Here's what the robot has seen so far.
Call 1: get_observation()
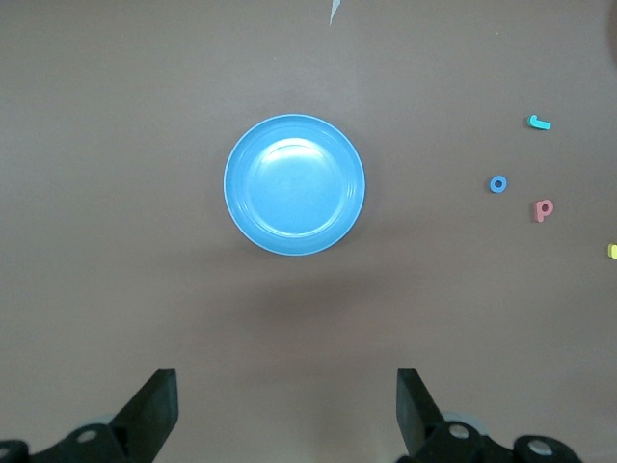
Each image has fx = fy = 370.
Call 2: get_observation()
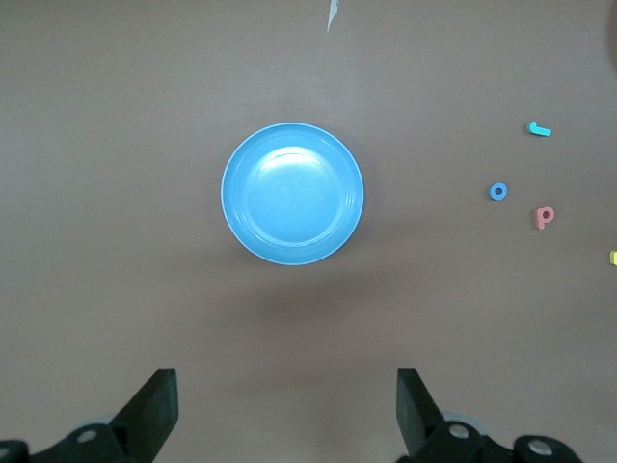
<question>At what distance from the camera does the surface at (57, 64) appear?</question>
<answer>50.0 centimeters</answer>
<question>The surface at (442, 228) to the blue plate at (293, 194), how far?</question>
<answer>22.8 centimeters</answer>
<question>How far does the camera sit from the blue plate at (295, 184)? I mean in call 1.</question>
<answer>54.1 centimeters</answer>
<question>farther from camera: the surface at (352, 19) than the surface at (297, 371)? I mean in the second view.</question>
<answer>no</answer>
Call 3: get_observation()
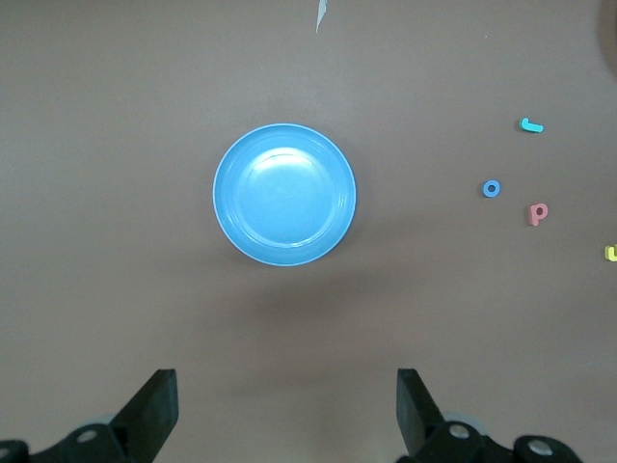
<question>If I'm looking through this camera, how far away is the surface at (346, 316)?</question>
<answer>57.6 centimeters</answer>
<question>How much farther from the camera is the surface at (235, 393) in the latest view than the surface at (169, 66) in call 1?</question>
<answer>8.5 centimeters</answer>
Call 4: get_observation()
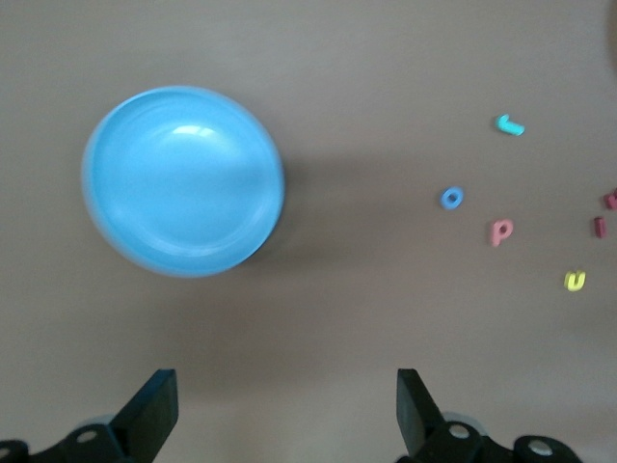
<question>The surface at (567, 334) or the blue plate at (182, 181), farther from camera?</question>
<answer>the surface at (567, 334)</answer>
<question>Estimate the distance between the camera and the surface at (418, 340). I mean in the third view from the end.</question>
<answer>58.7 centimeters</answer>
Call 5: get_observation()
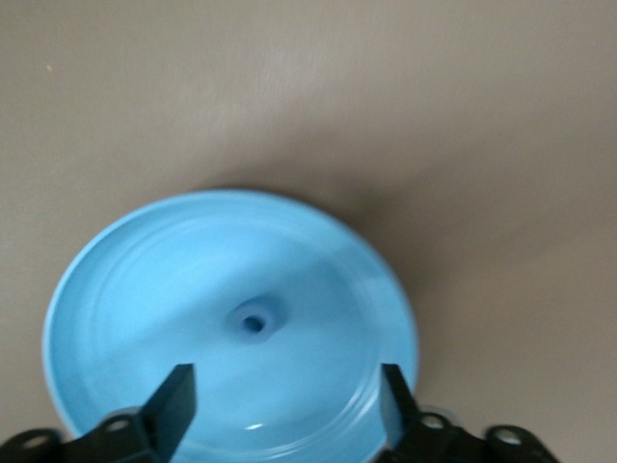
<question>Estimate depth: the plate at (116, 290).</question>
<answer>20.2 centimeters</answer>
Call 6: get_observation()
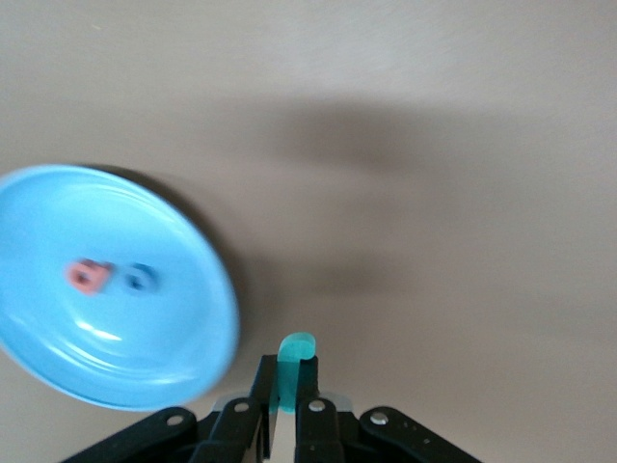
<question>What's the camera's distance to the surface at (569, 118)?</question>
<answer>21.0 centimeters</answer>
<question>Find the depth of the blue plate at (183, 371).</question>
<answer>29.2 centimeters</answer>
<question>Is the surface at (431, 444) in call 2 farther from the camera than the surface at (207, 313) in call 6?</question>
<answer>no</answer>
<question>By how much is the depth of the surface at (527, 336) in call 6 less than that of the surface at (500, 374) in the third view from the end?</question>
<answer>27.8 centimeters</answer>
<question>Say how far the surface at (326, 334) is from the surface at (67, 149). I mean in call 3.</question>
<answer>46.0 centimeters</answer>
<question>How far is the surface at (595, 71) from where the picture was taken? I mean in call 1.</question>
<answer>52.6 centimeters</answer>
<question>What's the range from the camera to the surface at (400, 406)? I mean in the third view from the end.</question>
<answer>14.2 centimeters</answer>
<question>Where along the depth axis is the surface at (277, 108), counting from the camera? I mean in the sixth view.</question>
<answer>22.5 centimeters</answer>
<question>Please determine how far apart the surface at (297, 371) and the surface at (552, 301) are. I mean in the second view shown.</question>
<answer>41.7 centimeters</answer>
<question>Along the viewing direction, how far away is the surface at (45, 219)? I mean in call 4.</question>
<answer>40.6 centimeters</answer>
